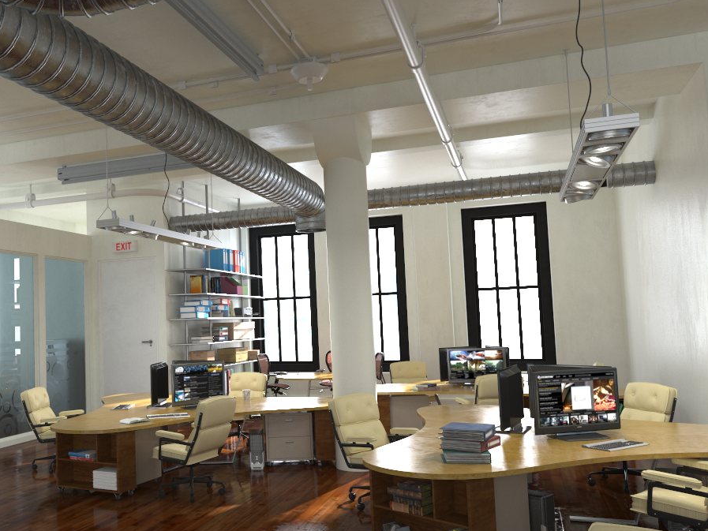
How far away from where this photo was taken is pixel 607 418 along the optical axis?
6.24 metres

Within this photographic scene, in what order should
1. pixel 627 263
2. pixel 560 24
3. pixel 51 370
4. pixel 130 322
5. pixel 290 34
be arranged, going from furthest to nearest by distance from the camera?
pixel 627 263, pixel 130 322, pixel 51 370, pixel 560 24, pixel 290 34

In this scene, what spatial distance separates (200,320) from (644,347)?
762 centimetres

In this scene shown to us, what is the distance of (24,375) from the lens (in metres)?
10.5

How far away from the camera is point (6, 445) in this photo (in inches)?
389

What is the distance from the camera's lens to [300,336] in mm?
21345

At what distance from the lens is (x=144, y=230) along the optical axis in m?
7.96

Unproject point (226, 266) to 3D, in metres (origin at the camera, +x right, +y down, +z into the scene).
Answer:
(-2.52, 0.01, 13.68)

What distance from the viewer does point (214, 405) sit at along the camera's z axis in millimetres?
6851

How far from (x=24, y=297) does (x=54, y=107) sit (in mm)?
3976

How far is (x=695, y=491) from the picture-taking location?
4.93m

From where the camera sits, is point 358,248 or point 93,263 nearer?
point 358,248

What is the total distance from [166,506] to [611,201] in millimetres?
10681

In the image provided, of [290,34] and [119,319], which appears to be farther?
[119,319]

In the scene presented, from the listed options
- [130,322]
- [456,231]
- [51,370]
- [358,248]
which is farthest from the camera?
[456,231]

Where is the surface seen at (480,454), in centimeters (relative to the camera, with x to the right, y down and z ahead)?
(85, 130, 505)

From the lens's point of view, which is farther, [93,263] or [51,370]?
[93,263]

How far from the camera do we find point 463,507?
510 centimetres

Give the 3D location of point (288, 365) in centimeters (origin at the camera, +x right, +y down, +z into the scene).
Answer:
(-145, 223, 1557)

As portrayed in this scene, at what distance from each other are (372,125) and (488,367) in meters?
4.07

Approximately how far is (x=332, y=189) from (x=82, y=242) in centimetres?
596

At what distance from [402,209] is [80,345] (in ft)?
23.4

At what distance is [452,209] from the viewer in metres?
14.9
